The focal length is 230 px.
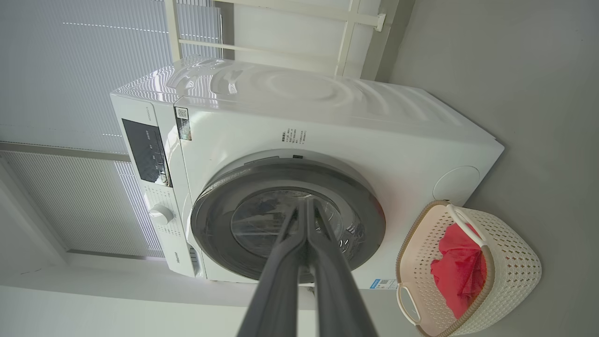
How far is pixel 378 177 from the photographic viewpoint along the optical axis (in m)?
0.484
